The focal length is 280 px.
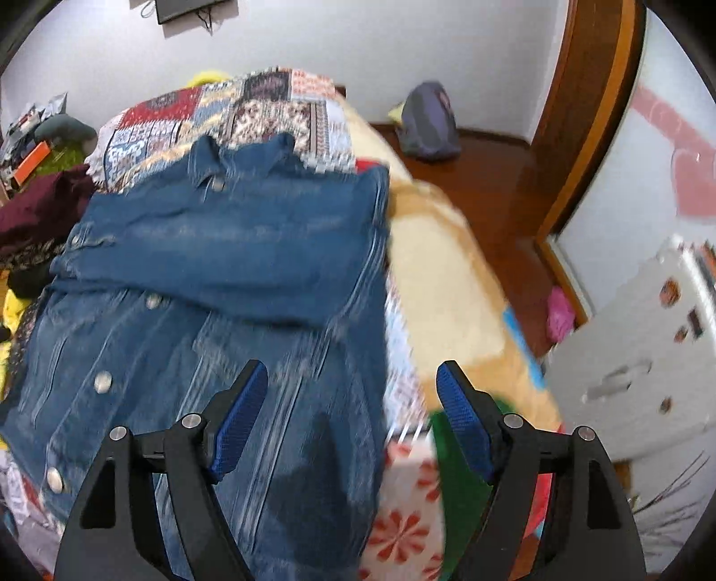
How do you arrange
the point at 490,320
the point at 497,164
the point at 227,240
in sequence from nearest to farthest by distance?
the point at 490,320 < the point at 227,240 < the point at 497,164

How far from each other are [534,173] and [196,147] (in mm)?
1860

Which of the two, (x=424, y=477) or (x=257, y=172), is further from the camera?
(x=257, y=172)

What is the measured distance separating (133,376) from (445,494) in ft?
0.823

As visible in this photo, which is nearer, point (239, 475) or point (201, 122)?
point (239, 475)

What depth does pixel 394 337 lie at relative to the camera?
0.745 ft

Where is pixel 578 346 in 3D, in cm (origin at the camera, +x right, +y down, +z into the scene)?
(59.6, 13.0, 52.5)

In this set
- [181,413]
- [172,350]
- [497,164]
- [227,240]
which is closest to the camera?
[181,413]

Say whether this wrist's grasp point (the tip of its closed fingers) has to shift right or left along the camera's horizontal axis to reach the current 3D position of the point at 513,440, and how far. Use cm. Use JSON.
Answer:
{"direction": "right", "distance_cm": 4.4}

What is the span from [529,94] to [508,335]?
79.37 inches

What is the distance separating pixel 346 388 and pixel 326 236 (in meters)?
0.146

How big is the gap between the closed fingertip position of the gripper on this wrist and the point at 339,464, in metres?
0.071

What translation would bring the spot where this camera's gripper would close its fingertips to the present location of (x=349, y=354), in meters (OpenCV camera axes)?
(-0.001, 0.009, 0.084)

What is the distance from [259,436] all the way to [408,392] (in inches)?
4.34

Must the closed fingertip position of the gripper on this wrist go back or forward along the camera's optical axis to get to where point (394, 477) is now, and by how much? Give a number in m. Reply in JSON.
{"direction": "forward", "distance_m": 0.021}

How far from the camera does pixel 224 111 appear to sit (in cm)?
50.7

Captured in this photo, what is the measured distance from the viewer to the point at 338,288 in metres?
0.236

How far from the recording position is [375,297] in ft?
0.795

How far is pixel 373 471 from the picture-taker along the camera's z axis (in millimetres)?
147

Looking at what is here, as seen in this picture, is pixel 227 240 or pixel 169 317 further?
pixel 227 240

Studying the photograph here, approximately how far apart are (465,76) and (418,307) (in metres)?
1.727

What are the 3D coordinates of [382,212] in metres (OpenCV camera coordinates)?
(0.033, -0.085, 0.270)

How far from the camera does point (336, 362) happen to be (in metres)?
0.209

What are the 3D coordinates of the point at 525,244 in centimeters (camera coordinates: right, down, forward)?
(77.0, -22.5, 101.7)

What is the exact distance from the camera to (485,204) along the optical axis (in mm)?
1150

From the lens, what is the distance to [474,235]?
103.8cm

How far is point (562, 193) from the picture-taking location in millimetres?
750
